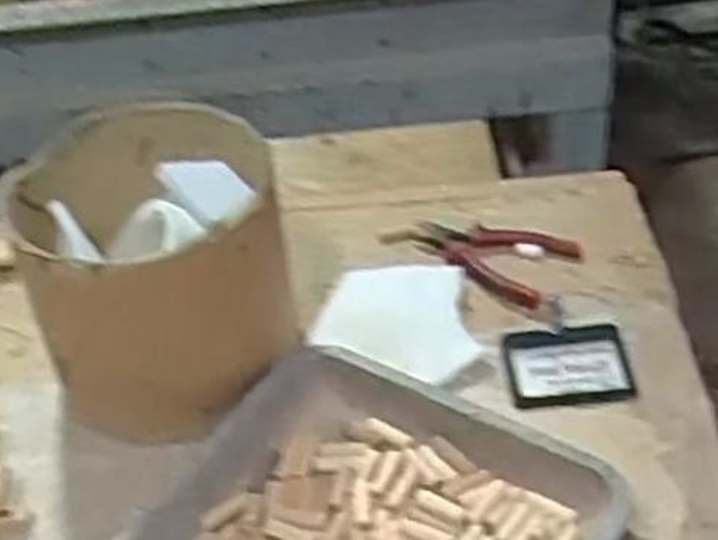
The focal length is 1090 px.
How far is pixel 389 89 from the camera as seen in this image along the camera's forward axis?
1.359 m

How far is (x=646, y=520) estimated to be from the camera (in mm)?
790

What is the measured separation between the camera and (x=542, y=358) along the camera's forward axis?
912 mm

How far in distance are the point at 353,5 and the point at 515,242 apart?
0.443m

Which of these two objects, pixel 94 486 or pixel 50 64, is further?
pixel 50 64

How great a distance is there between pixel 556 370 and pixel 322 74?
1.927ft

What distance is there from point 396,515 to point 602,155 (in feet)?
2.863

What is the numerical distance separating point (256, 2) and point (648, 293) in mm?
605

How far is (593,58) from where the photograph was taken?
1378mm

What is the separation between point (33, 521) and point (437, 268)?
42.0 cm

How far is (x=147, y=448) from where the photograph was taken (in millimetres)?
857

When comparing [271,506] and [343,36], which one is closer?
[271,506]

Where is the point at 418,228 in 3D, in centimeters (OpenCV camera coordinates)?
(5.7, -4.0, 105.6)

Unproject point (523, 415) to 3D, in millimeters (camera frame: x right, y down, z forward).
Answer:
(130, 116, 869)

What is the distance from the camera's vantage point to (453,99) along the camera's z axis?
54.66 inches

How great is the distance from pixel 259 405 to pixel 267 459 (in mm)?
44

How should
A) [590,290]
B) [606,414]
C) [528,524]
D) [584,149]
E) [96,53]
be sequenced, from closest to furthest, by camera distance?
1. [528,524]
2. [606,414]
3. [590,290]
4. [96,53]
5. [584,149]

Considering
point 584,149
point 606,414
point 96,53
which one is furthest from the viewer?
point 584,149

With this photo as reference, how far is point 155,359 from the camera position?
2.585 ft

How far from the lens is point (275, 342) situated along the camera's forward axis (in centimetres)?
85.9

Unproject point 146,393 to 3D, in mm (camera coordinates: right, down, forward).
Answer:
(-158, 92, 803)

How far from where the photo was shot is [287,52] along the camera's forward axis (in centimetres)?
135.0

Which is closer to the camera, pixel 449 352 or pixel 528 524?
pixel 528 524
